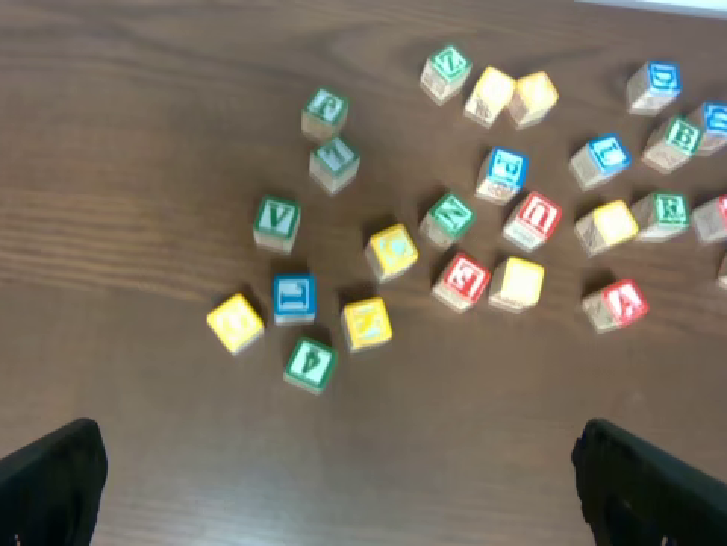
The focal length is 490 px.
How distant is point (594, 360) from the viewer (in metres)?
0.413

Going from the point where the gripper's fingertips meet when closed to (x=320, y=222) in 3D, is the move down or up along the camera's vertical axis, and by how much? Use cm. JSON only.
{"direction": "up", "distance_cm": 7.6}

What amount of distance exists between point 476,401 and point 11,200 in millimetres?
405

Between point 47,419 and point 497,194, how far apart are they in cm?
39.6

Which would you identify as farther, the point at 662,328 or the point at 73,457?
the point at 662,328

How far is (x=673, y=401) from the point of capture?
0.413m

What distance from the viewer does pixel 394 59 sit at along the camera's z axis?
18.34 inches

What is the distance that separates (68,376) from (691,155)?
547 mm

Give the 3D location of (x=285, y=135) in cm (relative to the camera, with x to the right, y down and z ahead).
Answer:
(-6.9, -12.0, 42.9)

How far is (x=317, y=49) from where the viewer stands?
0.457 metres

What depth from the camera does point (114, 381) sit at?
0.355m

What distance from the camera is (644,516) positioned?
79mm

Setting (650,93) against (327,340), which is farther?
(650,93)

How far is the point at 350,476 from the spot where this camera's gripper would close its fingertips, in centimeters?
29.1

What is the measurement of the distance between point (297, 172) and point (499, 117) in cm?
19.6

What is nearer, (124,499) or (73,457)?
(73,457)

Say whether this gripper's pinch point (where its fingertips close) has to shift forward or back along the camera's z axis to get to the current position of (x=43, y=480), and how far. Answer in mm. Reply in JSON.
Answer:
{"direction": "back", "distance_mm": 22}

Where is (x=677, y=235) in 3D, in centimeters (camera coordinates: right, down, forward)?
(28.2, -3.4, 45.6)

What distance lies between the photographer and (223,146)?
418mm

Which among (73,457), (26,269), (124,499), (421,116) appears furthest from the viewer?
(421,116)

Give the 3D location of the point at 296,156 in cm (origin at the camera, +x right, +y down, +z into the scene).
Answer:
(-5.9, -10.1, 42.5)

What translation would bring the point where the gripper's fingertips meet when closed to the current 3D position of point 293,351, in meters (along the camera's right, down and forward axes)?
(-0.049, 0.027, 0.285)

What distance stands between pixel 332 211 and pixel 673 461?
0.356 metres

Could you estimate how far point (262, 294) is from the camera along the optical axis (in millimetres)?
388

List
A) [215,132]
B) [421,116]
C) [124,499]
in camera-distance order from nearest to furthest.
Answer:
[124,499], [215,132], [421,116]

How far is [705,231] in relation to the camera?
454mm

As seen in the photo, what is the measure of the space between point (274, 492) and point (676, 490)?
32.7 centimetres
